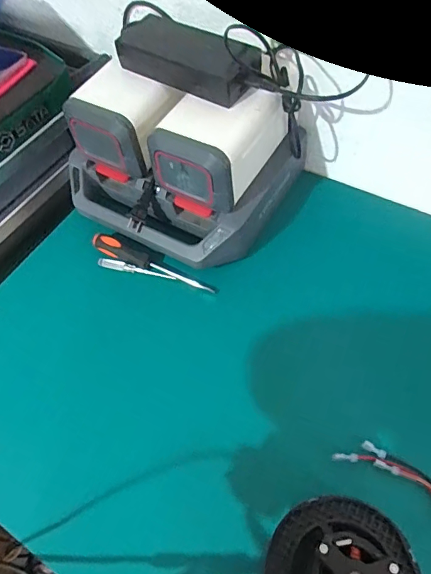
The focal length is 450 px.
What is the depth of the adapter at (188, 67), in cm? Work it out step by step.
Edges: (114, 42), (248, 87)
Real span across the line of sight ≈ 16.9 cm
Apparent span = sqrt((248 - 114)^2 + (87 - 42)^2) = 141 px
Distance from the camera = focal length * real span / apparent span = 450 * 16.9 / 141 = 53.9 cm
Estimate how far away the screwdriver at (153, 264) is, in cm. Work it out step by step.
Edges: (98, 262), (217, 290)
Real span across the line of sight ≈ 16.8 cm
Apparent span = sqrt((217 - 98)^2 + (290 - 262)^2) = 122 px
Distance from the camera = focal length * real span / apparent span = 450 * 16.8 / 122 = 62.0 cm
